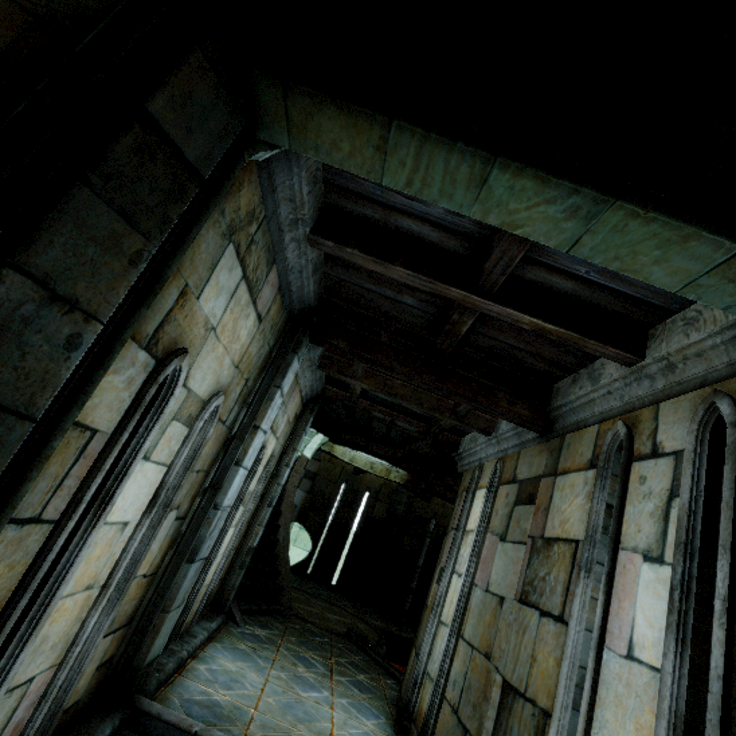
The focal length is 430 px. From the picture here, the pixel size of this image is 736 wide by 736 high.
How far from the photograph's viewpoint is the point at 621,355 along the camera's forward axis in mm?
3460

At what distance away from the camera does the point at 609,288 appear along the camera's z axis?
3.24 metres

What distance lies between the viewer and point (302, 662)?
22.9 ft

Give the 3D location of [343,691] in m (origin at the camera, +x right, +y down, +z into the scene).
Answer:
(-0.38, 4.76, 6.55)

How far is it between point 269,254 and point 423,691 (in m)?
5.94

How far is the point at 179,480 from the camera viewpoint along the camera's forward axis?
3359mm

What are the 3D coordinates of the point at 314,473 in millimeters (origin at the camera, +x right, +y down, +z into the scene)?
(-2007, 3883, 16183)

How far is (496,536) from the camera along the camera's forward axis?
545 cm

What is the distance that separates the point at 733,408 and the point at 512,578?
2901 mm

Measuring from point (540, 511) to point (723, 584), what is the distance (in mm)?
2340

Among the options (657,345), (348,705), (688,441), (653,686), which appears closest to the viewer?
(653,686)

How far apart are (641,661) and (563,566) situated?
115cm

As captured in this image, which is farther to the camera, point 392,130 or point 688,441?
point 688,441

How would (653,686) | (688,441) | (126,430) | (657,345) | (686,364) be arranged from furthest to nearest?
(657,345) > (686,364) > (688,441) > (653,686) > (126,430)

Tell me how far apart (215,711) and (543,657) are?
334 centimetres

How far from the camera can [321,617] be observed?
10.6 meters

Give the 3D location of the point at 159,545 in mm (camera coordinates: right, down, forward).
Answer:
(-1725, 1453, 3575)

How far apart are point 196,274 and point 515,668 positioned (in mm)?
4194

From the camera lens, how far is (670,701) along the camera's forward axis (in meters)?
2.31

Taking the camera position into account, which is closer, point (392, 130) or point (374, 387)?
point (392, 130)

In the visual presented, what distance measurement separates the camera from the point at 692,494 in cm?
267

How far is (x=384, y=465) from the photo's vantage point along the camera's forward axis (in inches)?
550

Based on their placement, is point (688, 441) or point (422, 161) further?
point (688, 441)
